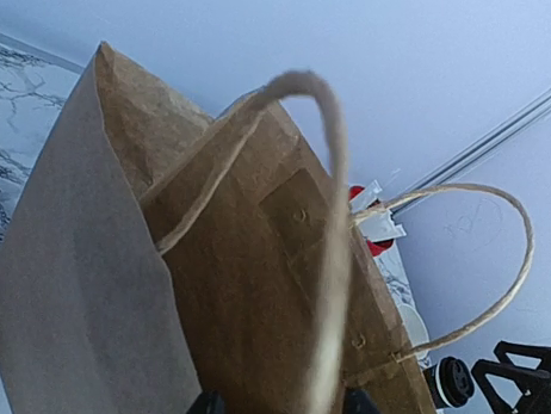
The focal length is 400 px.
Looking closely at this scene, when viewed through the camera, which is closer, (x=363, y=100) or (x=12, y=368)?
(x=12, y=368)

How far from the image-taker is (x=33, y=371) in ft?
0.682

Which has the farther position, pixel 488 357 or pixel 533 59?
pixel 488 357

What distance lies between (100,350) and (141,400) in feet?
0.098

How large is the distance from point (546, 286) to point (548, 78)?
44.7 centimetres

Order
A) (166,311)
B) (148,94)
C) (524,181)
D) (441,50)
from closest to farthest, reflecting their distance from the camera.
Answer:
(166,311) → (148,94) → (441,50) → (524,181)

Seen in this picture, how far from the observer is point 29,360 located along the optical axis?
21.3 cm

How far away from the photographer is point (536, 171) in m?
0.758

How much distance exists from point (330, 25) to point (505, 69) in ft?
1.274

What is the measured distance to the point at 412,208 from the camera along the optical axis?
3.283ft

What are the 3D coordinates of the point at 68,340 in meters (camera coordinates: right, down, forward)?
(-0.095, 0.062, 0.163)

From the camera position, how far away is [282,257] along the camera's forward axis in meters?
0.228

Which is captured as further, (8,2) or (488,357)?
(488,357)

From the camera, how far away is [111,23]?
517 mm

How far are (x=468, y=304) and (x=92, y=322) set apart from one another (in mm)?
843

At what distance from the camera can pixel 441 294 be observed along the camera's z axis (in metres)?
0.862

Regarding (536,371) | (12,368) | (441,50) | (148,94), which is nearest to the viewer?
(148,94)

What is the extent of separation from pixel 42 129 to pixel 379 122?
23.81 inches

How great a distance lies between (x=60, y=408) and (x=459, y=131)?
2.889 feet

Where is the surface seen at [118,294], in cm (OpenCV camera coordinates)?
(-5.3, 3.0, 12.8)

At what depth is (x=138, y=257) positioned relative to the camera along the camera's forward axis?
118 mm

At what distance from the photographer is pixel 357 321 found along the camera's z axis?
198 millimetres

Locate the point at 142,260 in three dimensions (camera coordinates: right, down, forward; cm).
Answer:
(-4.0, 1.6, 11.7)
